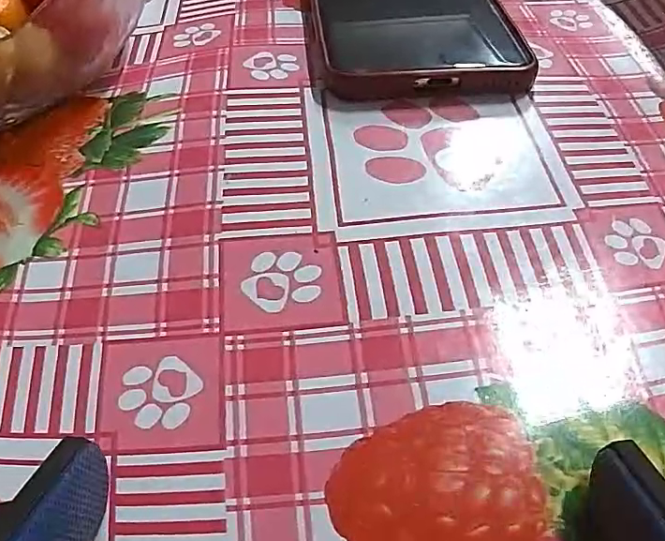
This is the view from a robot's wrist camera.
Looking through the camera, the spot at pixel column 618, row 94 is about 19 centimeters away.
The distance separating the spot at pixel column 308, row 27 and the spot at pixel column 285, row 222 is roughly 10 centimeters.
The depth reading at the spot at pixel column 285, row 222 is 15 centimeters.
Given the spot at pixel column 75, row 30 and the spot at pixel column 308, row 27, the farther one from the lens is the spot at pixel column 308, row 27.
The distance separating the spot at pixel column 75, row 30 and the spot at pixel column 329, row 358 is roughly 13 centimeters.
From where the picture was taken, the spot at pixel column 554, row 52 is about 20 centimeters away.
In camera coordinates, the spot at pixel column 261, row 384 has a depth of 12 centimeters.
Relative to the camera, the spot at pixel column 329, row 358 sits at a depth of 13 centimeters.
